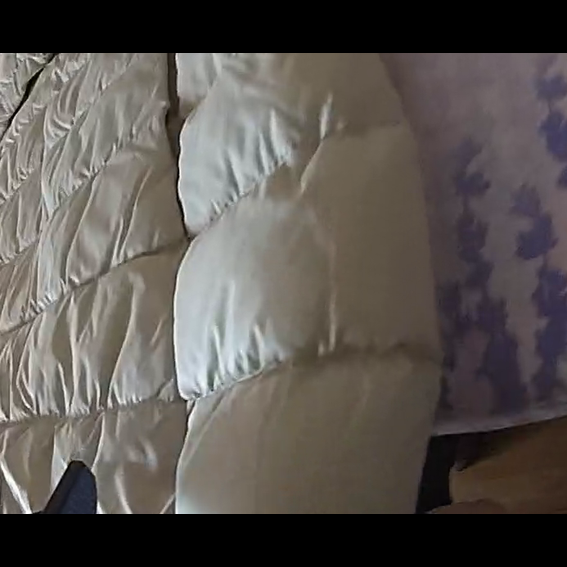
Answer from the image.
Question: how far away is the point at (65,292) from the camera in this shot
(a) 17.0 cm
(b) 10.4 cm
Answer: (a)

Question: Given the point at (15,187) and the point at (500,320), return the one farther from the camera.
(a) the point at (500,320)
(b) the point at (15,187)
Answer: (b)

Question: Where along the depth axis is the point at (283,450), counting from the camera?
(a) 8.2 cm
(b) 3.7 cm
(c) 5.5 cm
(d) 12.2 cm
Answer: (a)

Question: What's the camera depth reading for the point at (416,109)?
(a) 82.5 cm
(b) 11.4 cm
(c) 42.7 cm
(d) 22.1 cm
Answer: (b)

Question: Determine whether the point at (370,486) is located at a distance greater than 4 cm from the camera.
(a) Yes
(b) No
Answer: (a)

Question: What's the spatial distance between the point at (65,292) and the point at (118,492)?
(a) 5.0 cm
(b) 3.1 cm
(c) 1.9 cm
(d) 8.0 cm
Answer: (d)

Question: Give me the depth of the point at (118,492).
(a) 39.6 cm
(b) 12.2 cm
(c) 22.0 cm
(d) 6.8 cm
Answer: (b)

